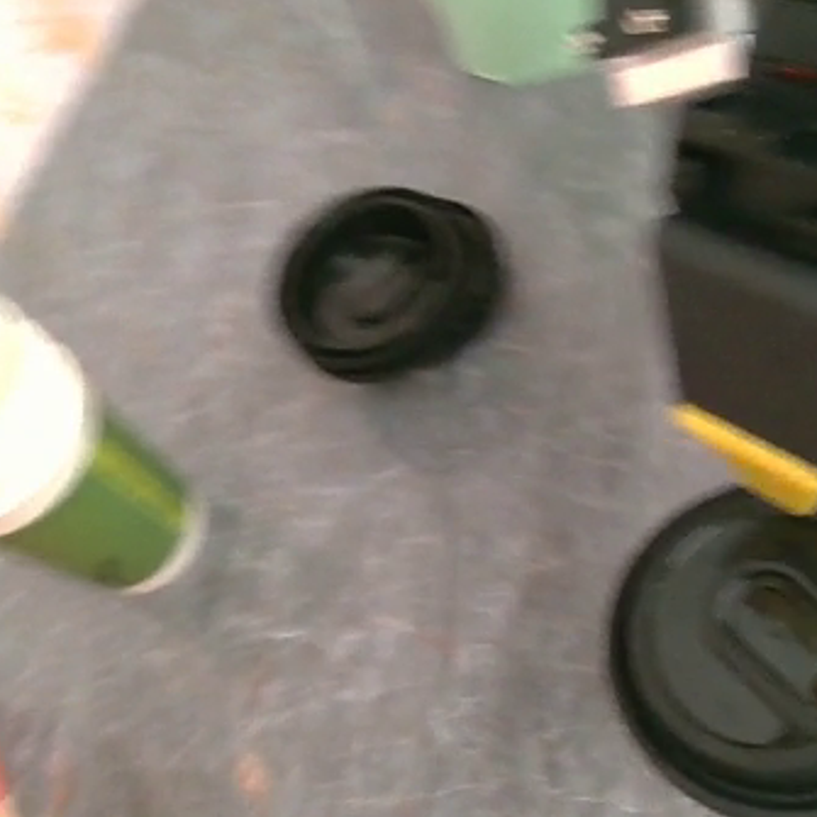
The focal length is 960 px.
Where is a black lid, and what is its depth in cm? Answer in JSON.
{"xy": [388, 286], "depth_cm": 43.0}
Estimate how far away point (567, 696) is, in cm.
36.7
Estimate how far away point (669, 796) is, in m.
0.339
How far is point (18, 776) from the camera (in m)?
0.440
